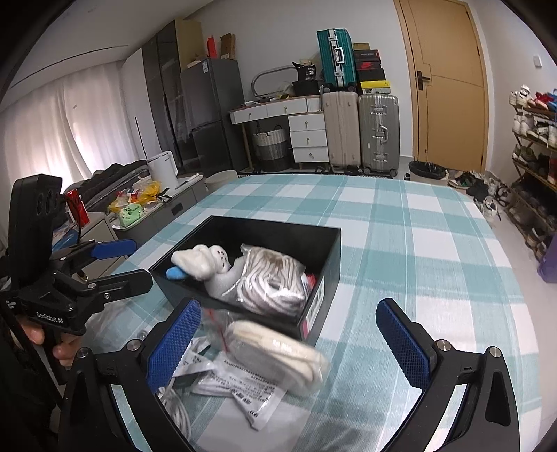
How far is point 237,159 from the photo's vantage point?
7.322 feet

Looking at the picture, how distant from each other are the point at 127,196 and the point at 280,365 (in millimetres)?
1146

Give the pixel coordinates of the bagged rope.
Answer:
(274, 281)

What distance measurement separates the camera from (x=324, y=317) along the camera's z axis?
0.199 metres

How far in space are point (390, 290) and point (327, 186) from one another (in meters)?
0.333

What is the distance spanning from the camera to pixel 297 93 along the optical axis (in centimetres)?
161.5

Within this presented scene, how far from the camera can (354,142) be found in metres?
1.651

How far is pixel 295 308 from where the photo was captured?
153 mm

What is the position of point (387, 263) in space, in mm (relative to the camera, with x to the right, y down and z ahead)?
(130, 29, 261)

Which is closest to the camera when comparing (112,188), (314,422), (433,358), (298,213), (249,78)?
(433,358)

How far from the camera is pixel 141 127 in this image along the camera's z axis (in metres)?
2.345

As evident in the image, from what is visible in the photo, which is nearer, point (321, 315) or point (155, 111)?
point (321, 315)

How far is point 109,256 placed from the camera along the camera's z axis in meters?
0.180

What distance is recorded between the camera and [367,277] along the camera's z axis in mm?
247

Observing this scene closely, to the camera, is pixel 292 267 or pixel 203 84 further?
pixel 203 84

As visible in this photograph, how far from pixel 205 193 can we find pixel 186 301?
3.936 feet

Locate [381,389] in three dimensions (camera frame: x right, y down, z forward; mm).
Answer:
(77, 125, 135)

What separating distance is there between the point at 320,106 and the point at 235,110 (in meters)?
0.880
